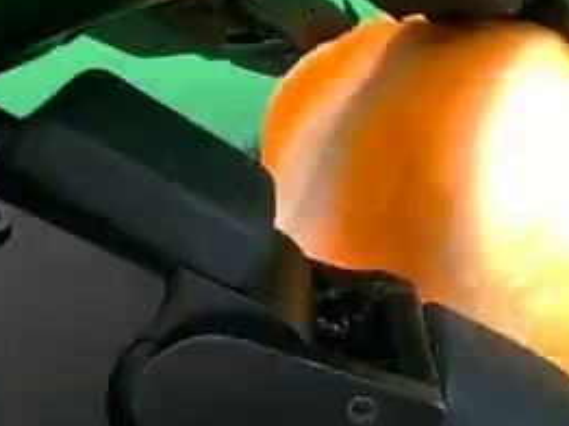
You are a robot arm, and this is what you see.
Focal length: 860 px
Checking the spot at pixel (x=533, y=51) against the spot at pixel (x=250, y=381), the one with less depth is the spot at pixel (x=250, y=381).
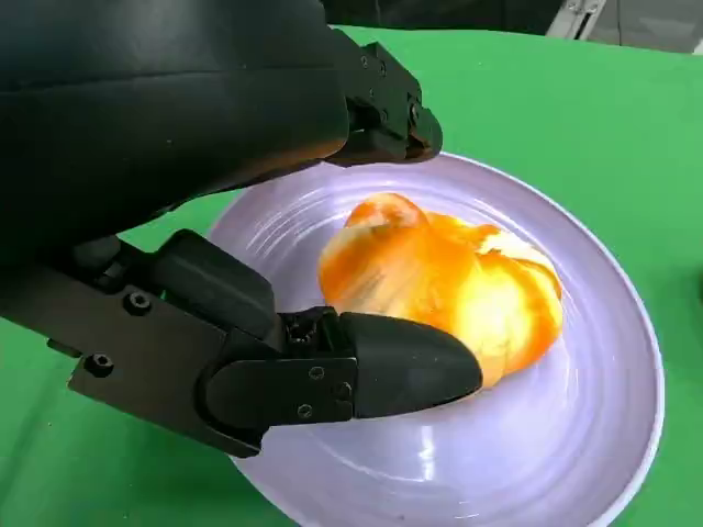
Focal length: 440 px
Checking the spot at pixel (x=79, y=57) against the plate at (x=560, y=440), the one with less depth is the spot at pixel (x=79, y=57).
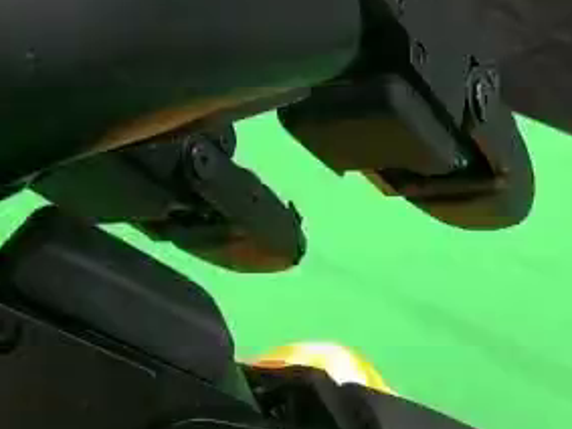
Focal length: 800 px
Checking the spot at pixel (x=271, y=166) against the spot at pixel (x=425, y=373), the one with less depth is the spot at pixel (x=425, y=373).
